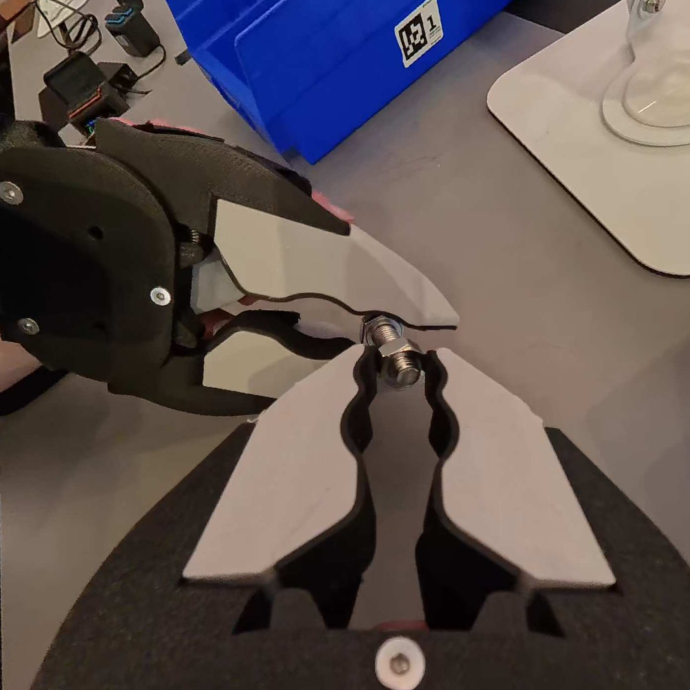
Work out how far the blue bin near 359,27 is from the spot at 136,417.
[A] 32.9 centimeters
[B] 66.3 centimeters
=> [A] 32.9 centimeters
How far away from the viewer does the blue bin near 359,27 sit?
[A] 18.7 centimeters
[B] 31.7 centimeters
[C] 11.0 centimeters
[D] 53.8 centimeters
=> [B] 31.7 centimeters
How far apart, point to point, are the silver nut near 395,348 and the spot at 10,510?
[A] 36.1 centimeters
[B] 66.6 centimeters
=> [A] 36.1 centimeters
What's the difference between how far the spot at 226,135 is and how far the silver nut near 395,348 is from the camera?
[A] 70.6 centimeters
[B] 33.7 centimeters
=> [B] 33.7 centimeters
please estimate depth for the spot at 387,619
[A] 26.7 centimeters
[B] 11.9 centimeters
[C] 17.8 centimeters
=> [C] 17.8 centimeters
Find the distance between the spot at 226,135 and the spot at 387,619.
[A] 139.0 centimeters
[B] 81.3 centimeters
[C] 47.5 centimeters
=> [C] 47.5 centimeters
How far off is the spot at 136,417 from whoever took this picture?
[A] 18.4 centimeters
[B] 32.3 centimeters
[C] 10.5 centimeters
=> [B] 32.3 centimeters
